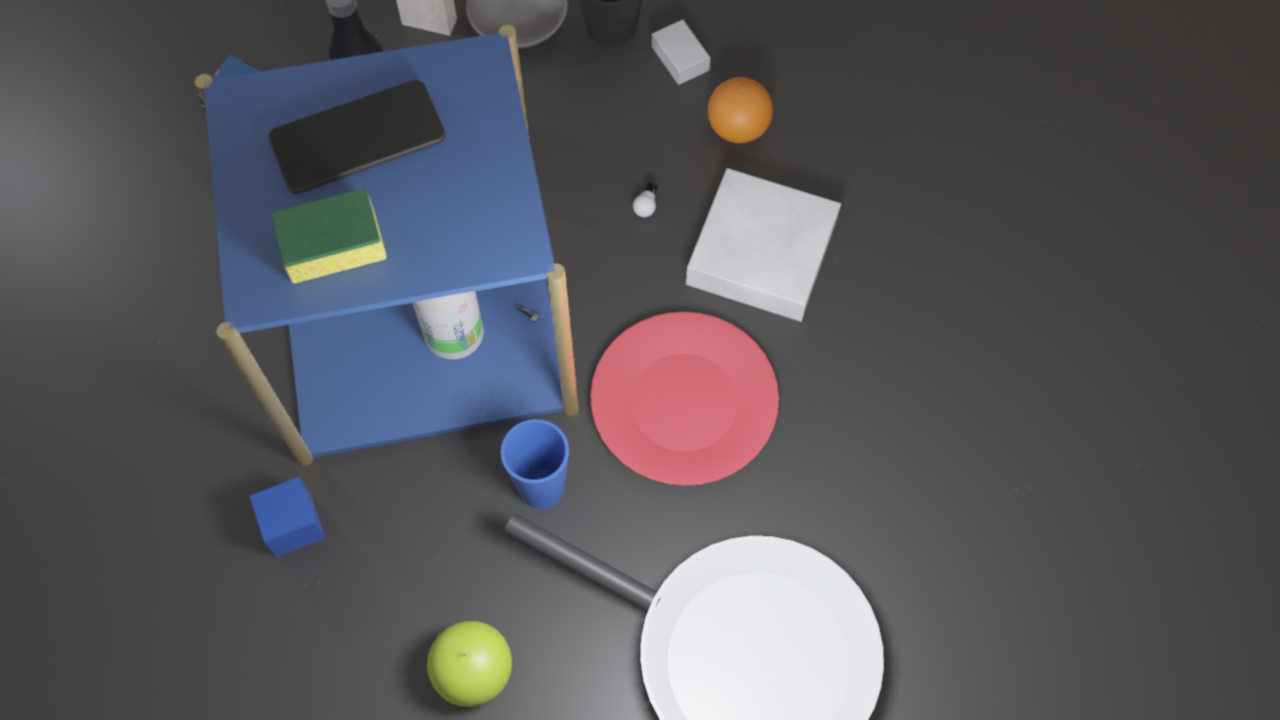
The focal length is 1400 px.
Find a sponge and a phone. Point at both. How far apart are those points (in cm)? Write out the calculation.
Sponge: at (328, 235), depth ≈ 122.0 cm
Phone: at (356, 136), depth ≈ 129.5 cm
Difference in the image plane ≈ 9.9 cm
Depth difference = 129.5 - 122.0 = 7.5 cm
Straight-line distance = √(difference in the image plane² + depth difference²) = √(9.9² + 7.5²) = 12.4 cm
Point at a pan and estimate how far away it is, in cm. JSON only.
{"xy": [745, 631], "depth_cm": 143.4}
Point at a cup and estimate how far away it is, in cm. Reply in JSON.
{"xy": [536, 461], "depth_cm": 148.9}
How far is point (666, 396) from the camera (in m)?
1.54
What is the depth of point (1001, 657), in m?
1.43
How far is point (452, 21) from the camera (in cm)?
174.4
